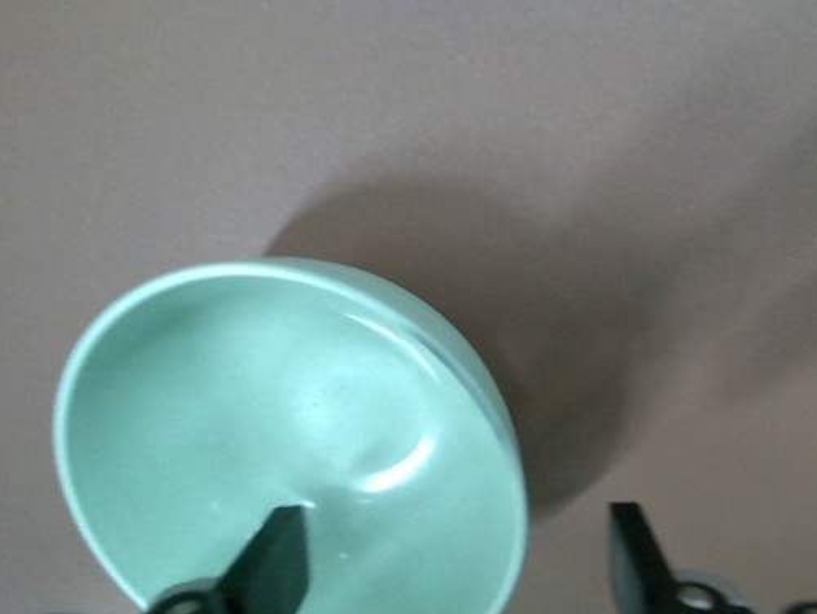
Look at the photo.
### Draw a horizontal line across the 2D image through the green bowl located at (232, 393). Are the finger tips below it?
Yes.

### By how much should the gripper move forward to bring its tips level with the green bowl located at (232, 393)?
Around 44 millimeters.

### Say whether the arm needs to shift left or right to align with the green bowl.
Left.

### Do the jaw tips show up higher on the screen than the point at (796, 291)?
No.

